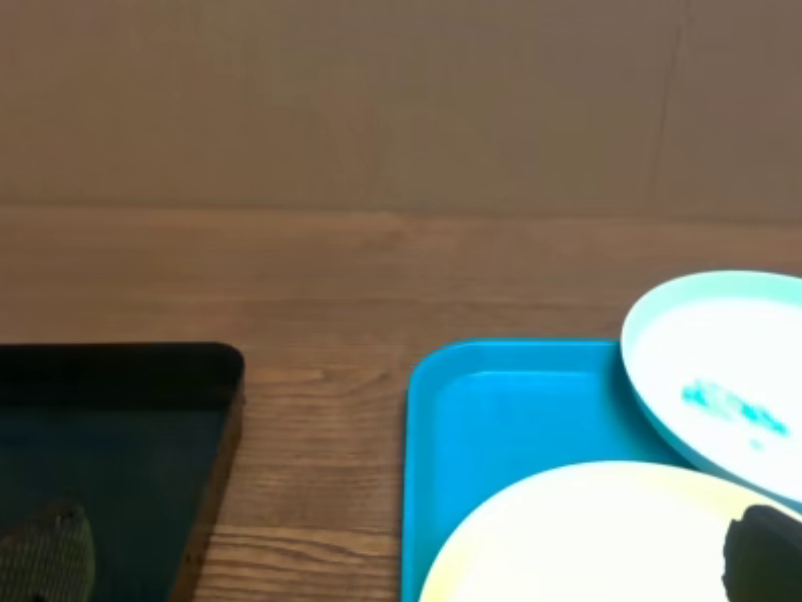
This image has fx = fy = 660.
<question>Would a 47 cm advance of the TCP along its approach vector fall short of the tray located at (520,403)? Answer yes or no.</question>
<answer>no</answer>
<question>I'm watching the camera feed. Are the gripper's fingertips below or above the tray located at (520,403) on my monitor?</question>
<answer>The gripper's fingertips appear below the tray located at (520,403) in the picture.</answer>
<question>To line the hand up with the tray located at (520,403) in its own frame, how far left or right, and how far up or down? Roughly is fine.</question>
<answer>The gripper should go 6 cm right and 14 cm down.</answer>
